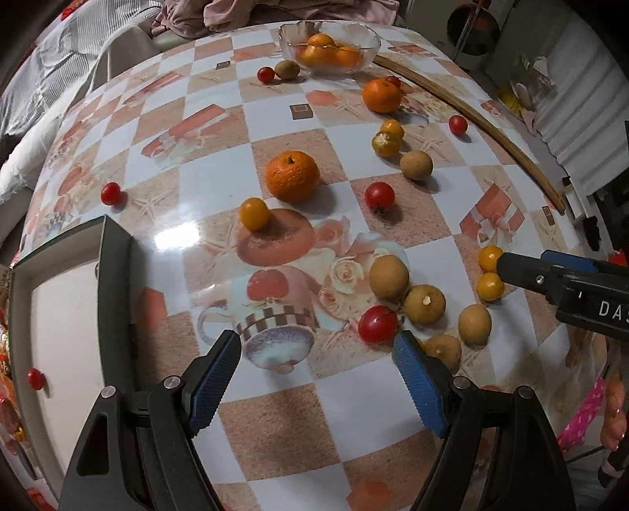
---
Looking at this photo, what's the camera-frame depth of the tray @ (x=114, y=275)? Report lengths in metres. ~0.125 meters.
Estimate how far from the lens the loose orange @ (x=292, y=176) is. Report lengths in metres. ~0.142 meters.
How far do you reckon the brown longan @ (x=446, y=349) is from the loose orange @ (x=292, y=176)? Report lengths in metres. ~0.141 meters.
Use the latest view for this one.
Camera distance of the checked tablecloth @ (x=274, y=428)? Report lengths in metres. ~0.125 meters.
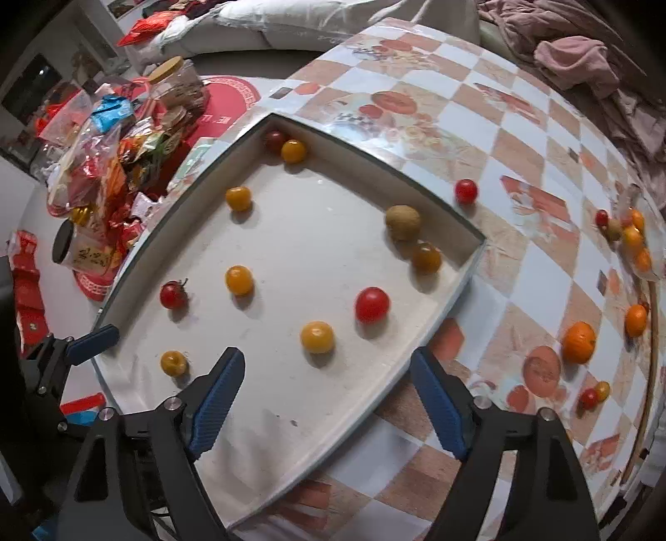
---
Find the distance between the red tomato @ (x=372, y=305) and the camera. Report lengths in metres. ~0.154 meters.
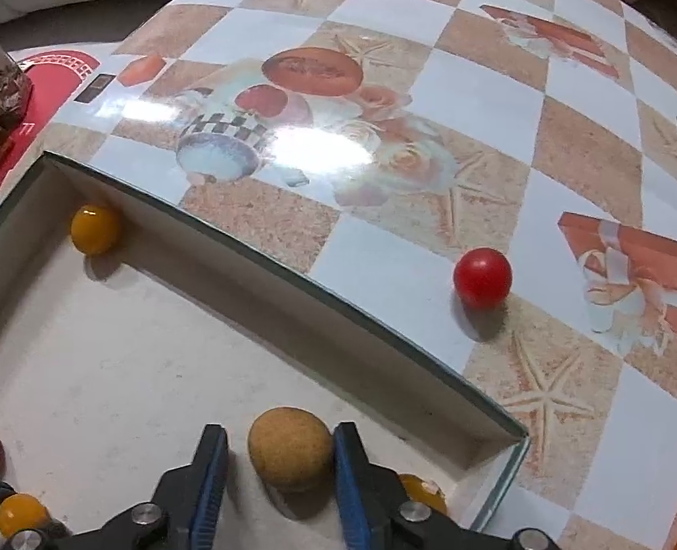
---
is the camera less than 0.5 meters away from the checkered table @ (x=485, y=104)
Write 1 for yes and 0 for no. 1
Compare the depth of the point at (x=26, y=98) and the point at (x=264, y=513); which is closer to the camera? The point at (x=264, y=513).
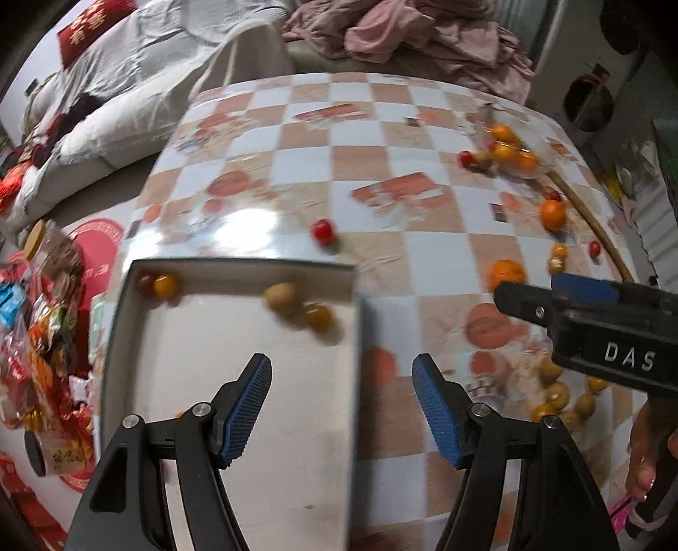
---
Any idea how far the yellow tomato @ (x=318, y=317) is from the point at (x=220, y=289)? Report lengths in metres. ~0.093 meters.
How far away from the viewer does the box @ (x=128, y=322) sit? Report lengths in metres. ~0.178 meters.
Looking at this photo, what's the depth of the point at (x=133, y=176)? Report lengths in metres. ~1.016 meters.
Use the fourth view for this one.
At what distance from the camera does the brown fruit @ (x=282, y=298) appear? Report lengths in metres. ~0.182 meters.
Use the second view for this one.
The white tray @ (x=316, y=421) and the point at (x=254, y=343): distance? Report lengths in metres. ~0.070 meters.
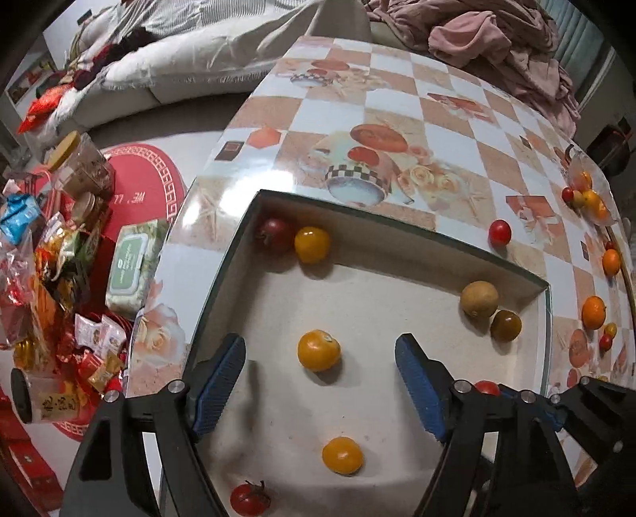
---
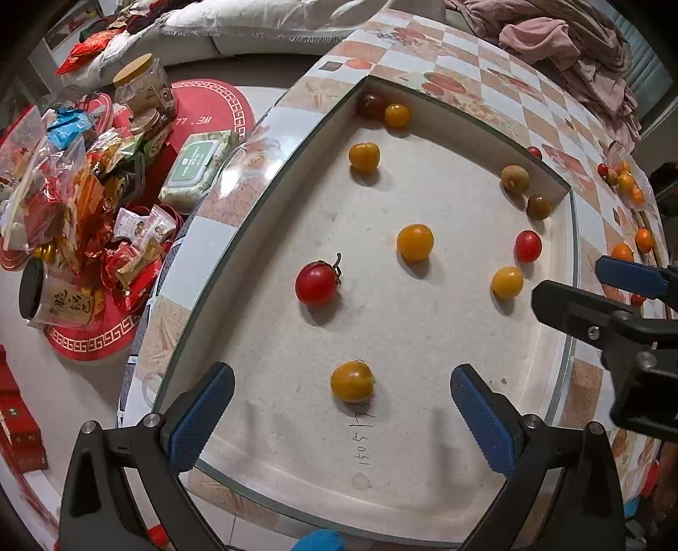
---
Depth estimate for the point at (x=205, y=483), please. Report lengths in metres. ~0.114 meters.
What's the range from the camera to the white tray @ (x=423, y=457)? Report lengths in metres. ~0.127 meters.
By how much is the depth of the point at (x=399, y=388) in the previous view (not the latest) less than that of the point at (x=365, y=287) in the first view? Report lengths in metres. 0.028 meters.
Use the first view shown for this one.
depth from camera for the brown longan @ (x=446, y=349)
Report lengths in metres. ~0.124 meters.
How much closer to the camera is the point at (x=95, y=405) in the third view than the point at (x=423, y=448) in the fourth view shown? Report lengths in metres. 0.040 meters.
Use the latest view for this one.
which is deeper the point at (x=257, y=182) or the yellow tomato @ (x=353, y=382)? The point at (x=257, y=182).
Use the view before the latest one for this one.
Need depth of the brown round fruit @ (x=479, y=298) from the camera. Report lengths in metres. ~0.125 meters.
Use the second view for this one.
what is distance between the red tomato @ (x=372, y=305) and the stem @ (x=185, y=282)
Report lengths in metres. ~0.153 meters.
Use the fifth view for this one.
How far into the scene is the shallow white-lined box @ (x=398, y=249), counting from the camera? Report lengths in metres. ~0.144 meters.
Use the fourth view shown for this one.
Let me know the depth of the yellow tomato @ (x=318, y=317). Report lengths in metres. ~0.182 meters.
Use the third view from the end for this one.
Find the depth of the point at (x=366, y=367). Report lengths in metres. ~0.188 meters.
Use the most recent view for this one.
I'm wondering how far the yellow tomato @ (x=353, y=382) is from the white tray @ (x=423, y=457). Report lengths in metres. ~0.071 meters.
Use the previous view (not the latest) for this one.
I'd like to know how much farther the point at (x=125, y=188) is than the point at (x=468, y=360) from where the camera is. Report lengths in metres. ~0.275 meters.
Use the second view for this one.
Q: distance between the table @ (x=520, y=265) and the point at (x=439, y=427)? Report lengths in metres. ~0.166 meters.
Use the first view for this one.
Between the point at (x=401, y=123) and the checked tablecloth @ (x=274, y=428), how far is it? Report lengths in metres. ~0.280 meters.
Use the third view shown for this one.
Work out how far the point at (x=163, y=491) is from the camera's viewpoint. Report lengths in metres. ~0.075 meters.
